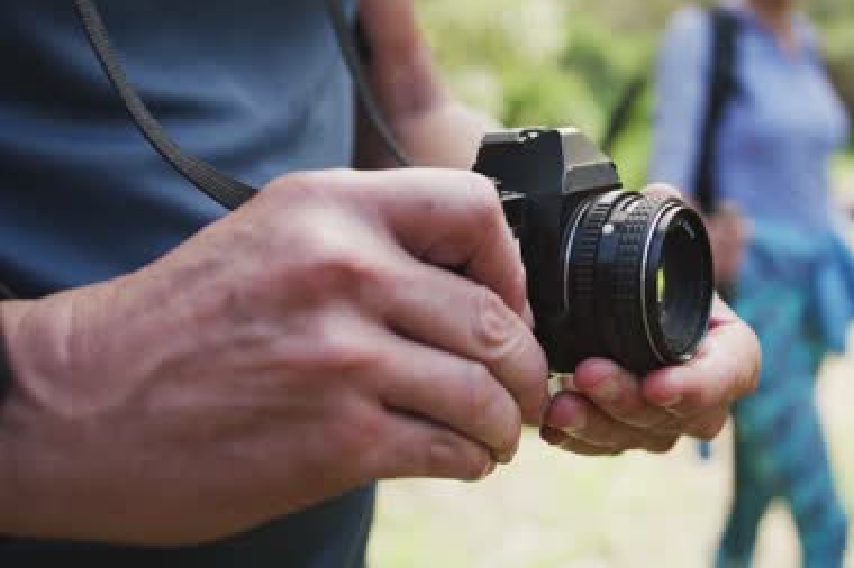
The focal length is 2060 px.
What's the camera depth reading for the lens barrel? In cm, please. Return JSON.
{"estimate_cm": 70.6}

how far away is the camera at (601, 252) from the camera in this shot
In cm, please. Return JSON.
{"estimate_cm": 71.3}

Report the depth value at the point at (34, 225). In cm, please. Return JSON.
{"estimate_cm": 70.4}

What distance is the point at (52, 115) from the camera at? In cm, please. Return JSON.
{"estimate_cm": 70.8}

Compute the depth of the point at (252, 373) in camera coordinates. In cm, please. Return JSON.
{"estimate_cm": 57.9}

